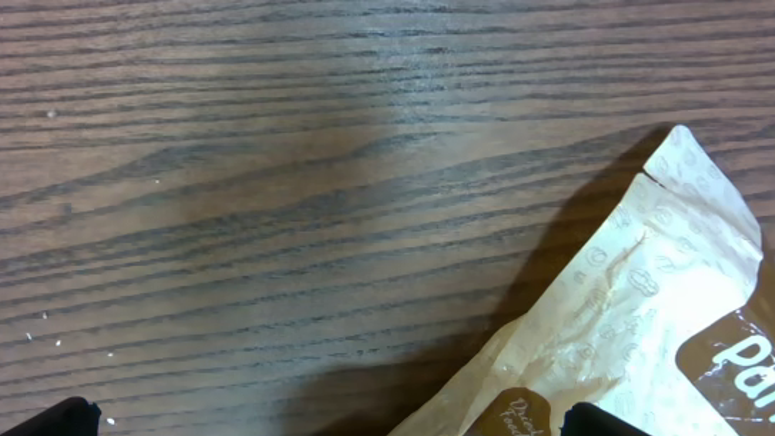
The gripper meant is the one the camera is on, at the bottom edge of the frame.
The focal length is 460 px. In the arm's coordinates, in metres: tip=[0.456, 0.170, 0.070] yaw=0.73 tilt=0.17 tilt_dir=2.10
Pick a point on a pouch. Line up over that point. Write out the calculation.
Pouch: at (631, 329)
Spot straight below the gripper: (335, 299)
Gap right in the image ≈ 0.086 m
Gap up in the image ≈ 0.003 m
Image right, in the arm's axes = (cos(yaw), sin(yaw)) = (cos(0.73), sin(0.73)) = (0.745, 0.667)
Image up, in the arm's axes = (-sin(yaw), cos(yaw)) = (-0.667, 0.745)
Move = gap right * image right + gap up * image up = 0.086 * (0.745, 0.667) + 0.003 * (-0.667, 0.745) = (0.062, 0.060) m
New position = tip + move = (0.456, 0.170) + (0.062, 0.060) = (0.518, 0.230) m
Distance to move = sqrt(0.062^2 + 0.060^2) = 0.086 m
Already lined up (within 0.02 m)? 0.086 >= 0.02, so no
